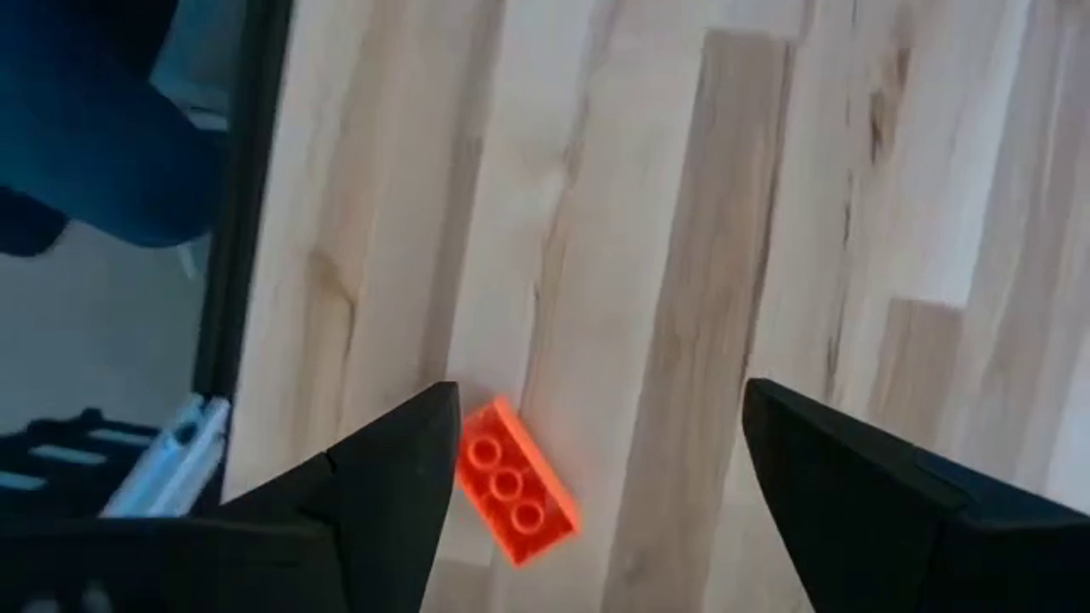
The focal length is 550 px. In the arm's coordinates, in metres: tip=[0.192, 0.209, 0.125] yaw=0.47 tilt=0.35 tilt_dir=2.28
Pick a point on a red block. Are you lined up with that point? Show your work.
Red block: at (508, 482)
Where the gripper would land: (604, 343)
Error right in the image ~ -0.039 m
Error up in the image ~ -0.057 m
Image right, in the arm's axes = (cos(yaw), sin(yaw)) = (cos(0.47), sin(0.47)) = (0.892, 0.453)
Image up, in the arm's axes = (-sin(yaw), cos(yaw)) = (-0.453, 0.892)
Move = error right * image right + error up * image up = -0.039 * (0.892, 0.453) + (-0.057) * (-0.453, 0.892) = (-0.009, -0.069) m
Goal = tip + move = (0.192, 0.209) + (-0.009, -0.069) = (0.183, 0.140) m
Length of the move = sqrt((-0.009)**2 + (-0.069)**2) = 0.070 m
Lined up (within 0.02 m)? 0.070 >= 0.02, so no
